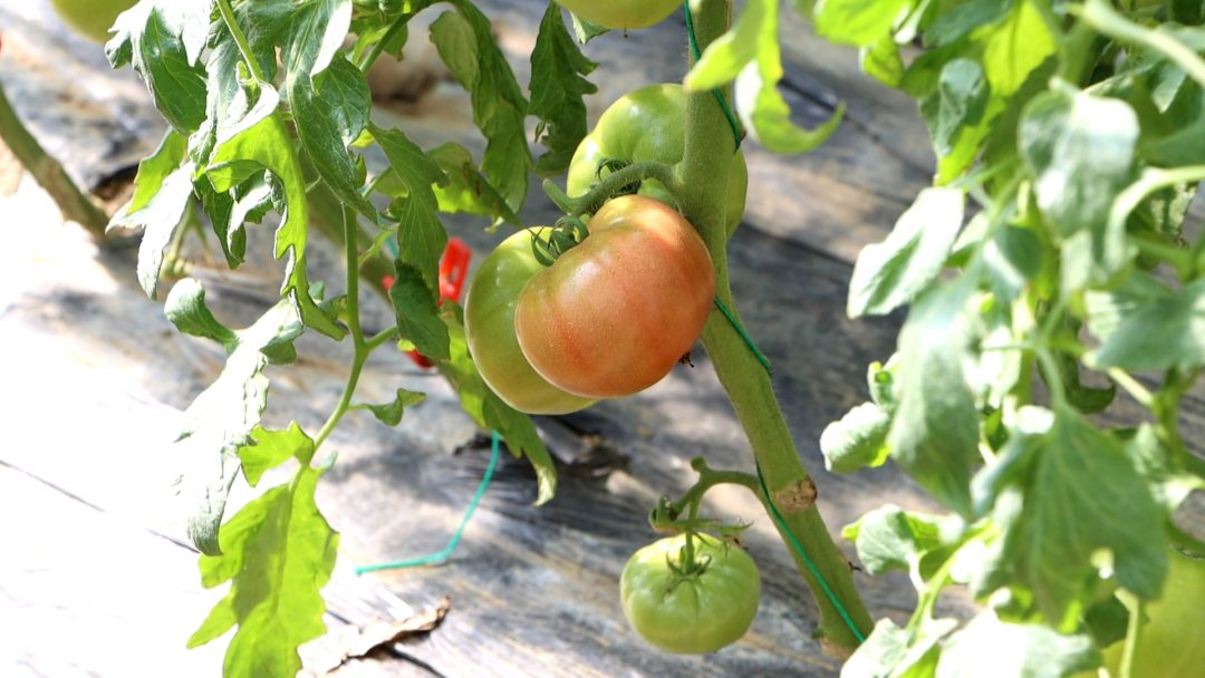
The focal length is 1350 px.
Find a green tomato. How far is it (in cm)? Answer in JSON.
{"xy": [500, 331], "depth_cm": 51.2}
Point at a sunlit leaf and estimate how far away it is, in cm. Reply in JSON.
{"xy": [227, 420], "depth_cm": 48.1}
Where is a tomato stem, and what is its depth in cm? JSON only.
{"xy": [352, 328], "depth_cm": 52.0}
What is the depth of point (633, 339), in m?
0.455
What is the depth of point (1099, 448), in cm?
30.3
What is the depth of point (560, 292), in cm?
46.0
